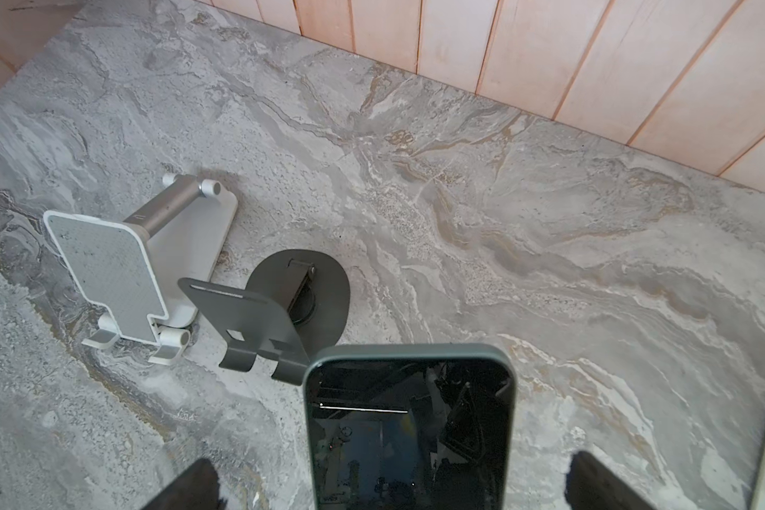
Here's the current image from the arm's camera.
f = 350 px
Splitting the image down the middle and listing items per half, on which half's list, left or right, does the white stand at (126, 259) appear?
left
Between the white stand at (126, 259) and the image centre, which has the larger pixel x-coordinate, the centre or the object?
the centre
